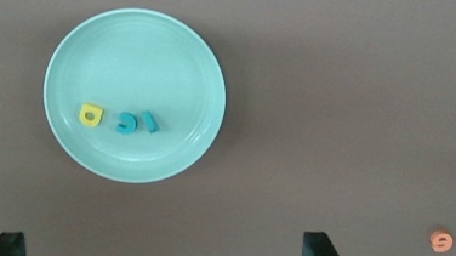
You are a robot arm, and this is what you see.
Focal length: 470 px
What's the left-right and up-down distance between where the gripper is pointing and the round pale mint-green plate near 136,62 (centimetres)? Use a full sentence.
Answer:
The end effector points straight at the round pale mint-green plate near 136,62 after shifting 5.6 centimeters to the left and 3.3 centimeters up.
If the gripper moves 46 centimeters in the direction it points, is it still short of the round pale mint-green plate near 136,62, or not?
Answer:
Nope.
